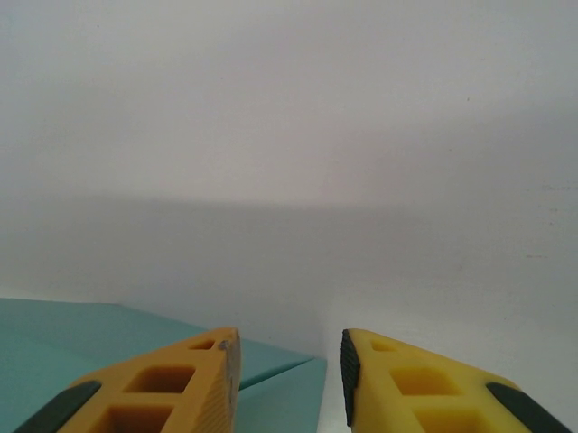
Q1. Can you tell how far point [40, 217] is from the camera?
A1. It's about 29.7 cm away.

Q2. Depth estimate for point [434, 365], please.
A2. Its depth is about 7.1 cm.

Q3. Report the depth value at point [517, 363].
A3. Point [517, 363] sits about 14.9 cm away.

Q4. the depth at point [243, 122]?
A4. Approximately 23.9 cm.

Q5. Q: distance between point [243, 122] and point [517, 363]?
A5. Approximately 20.2 cm.

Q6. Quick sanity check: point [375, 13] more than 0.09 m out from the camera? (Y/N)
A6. Y

